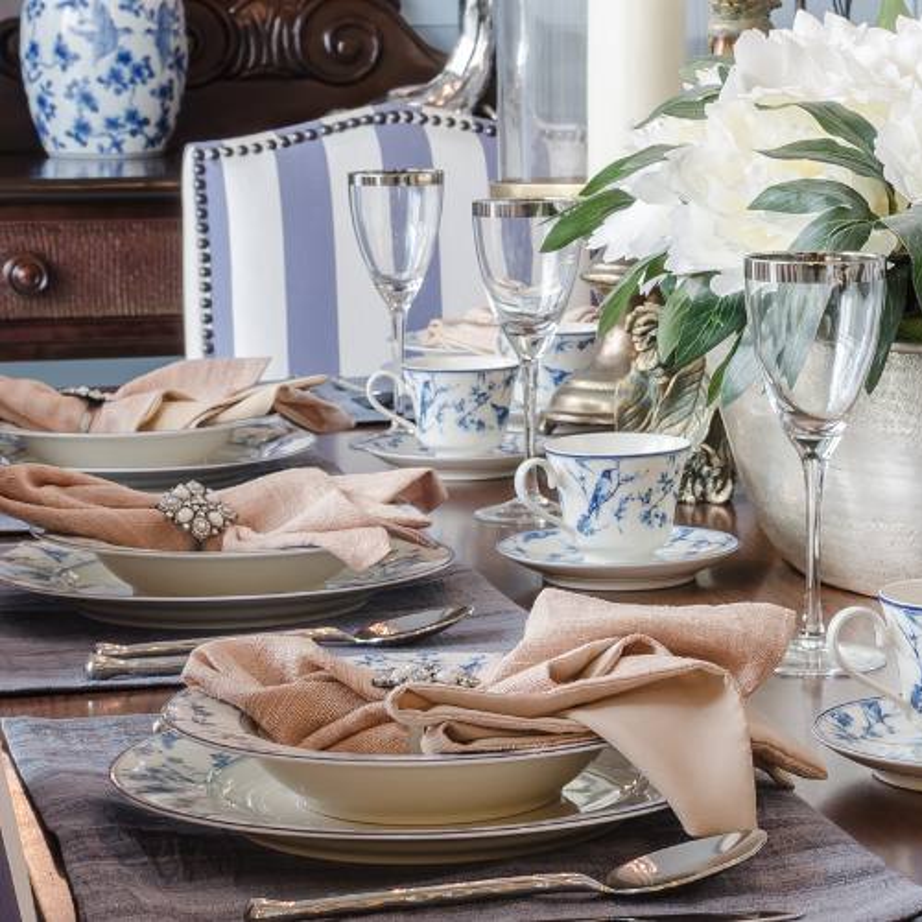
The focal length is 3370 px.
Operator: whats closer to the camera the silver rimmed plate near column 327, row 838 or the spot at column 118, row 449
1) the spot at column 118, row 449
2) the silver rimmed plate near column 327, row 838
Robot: 2
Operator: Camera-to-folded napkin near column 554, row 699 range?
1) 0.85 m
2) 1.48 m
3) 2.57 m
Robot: 2
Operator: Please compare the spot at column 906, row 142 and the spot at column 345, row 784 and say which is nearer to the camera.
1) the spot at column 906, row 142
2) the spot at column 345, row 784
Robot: 2
